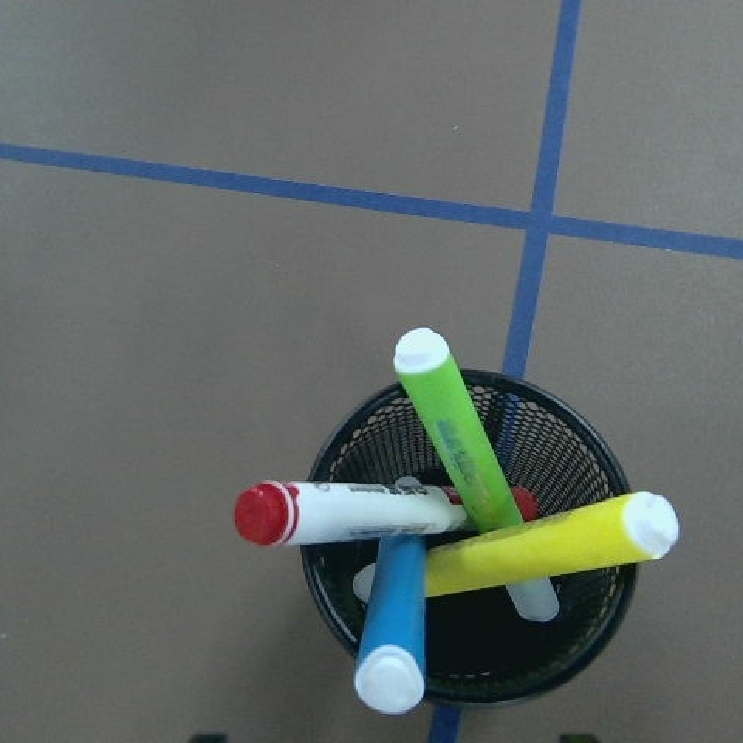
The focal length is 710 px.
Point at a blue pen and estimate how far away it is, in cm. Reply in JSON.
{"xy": [392, 649], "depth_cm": 16.2}
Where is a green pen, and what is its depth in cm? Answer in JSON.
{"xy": [429, 375], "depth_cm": 19.0}
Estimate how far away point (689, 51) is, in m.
0.36
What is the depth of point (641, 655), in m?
0.26
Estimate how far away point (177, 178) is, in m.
0.37
